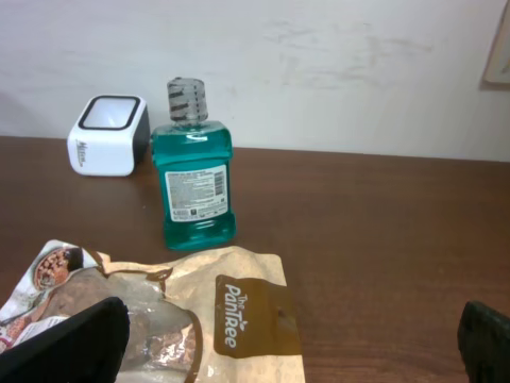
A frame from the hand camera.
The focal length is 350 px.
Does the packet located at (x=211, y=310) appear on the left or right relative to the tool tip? Left
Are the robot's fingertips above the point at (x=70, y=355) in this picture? Yes
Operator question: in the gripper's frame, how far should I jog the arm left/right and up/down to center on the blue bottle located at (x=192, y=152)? Left 9.4 cm / down 3.0 cm
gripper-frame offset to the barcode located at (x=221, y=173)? Left 7.3 cm / down 5.7 cm / forward 24.9 cm
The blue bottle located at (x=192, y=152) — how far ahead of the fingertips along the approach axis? 23.3 cm
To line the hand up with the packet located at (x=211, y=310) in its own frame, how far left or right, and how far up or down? Left 6.4 cm / down 12.6 cm
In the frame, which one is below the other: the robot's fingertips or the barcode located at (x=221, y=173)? The robot's fingertips
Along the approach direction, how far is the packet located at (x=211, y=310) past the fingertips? 13.4 cm
